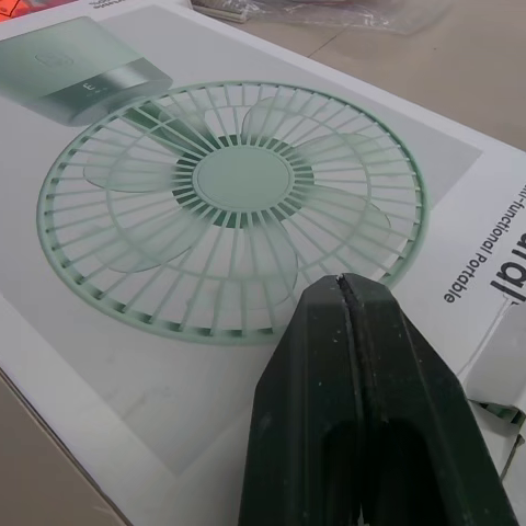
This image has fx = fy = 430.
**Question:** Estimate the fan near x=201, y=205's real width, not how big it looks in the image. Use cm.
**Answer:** approx. 10.9 centimeters

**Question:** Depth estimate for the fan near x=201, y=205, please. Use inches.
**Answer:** approx. 4.9 inches

